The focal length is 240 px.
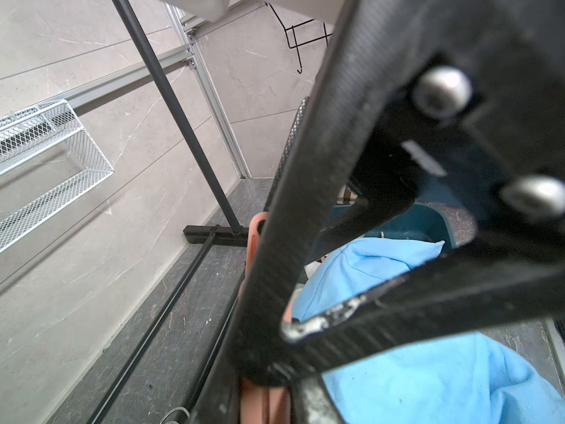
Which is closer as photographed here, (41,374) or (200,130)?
(41,374)

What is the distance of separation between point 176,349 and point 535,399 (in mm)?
481

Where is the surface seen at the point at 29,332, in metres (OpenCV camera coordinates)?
(-0.468, 0.209, 0.415)

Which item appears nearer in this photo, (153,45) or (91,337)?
(91,337)

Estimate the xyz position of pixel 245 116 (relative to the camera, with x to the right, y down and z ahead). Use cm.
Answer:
(-12.7, -30.4, 78.6)

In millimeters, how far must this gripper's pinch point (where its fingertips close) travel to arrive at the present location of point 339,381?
159

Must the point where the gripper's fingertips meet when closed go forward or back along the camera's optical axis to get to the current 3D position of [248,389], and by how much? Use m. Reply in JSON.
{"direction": "back", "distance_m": 0.033}

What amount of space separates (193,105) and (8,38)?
1.338 feet

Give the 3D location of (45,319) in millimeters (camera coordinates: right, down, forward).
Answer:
(-456, 194, 433)

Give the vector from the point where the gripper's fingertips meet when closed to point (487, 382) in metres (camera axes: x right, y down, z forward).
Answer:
(0.183, 0.092, 0.127)

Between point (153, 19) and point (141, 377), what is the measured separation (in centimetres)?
78.6

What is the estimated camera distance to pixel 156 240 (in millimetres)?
629

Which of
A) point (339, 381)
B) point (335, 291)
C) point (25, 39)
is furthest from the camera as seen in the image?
point (25, 39)

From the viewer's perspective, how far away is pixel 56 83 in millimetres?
425

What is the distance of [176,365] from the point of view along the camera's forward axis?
0.43 m

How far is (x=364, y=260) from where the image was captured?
0.30 m

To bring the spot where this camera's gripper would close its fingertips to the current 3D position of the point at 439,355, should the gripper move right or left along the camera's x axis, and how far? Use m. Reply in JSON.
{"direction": "right", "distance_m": 0.146}

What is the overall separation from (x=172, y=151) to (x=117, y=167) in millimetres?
167

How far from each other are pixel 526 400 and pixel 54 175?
0.71 metres

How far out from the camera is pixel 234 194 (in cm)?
81.7

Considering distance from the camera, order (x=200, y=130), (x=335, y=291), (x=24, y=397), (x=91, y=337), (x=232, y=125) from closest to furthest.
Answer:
1. (x=335, y=291)
2. (x=24, y=397)
3. (x=91, y=337)
4. (x=200, y=130)
5. (x=232, y=125)

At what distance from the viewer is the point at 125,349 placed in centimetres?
48.2

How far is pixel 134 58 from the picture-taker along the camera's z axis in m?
0.55

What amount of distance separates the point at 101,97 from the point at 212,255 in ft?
1.40

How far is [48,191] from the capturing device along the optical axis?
432mm

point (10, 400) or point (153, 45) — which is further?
point (153, 45)

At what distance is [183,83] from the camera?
68.6cm
